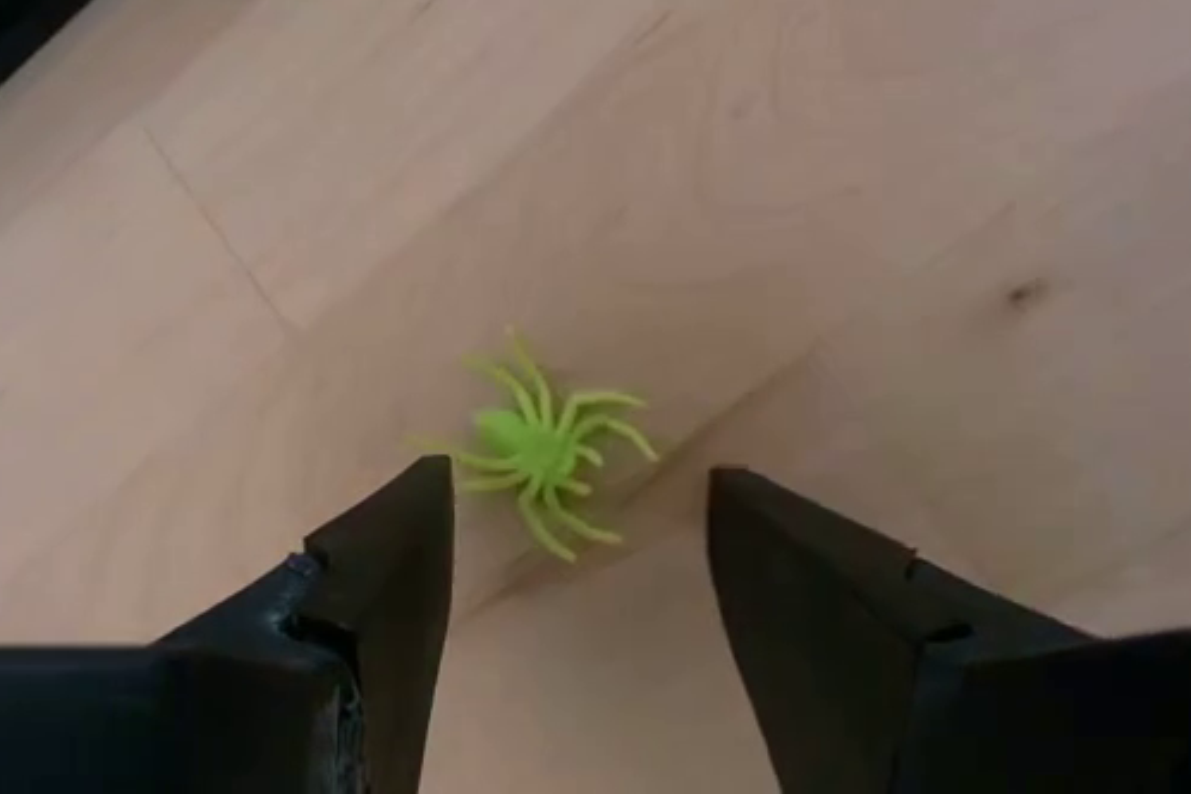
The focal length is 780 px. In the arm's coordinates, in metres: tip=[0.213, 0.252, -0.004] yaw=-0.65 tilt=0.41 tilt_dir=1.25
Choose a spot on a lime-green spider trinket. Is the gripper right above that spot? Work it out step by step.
Lime-green spider trinket: at (534, 438)
Where the gripper would land: (578, 503)
Offset right in the image ≈ -0.006 m
Offset up in the image ≈ 0.009 m
Image right, in the arm's axes = (cos(yaw), sin(yaw)) = (cos(-0.65), sin(-0.65)) = (0.796, -0.605)
Image up, in the arm's axes = (-sin(yaw), cos(yaw)) = (0.605, 0.796)
Move = offset right × image right + offset up × image up = -0.006 × (0.796, -0.605) + 0.009 × (0.605, 0.796) = (0.001, 0.011) m
Goal = tip + move = (0.213, 0.252) + (0.001, 0.011) = (0.214, 0.263) m
Length of the move = √(0.001² + 0.011²) = 0.011 m
Lined up (within 0.02 m)? 0.011 < 0.02, so yes
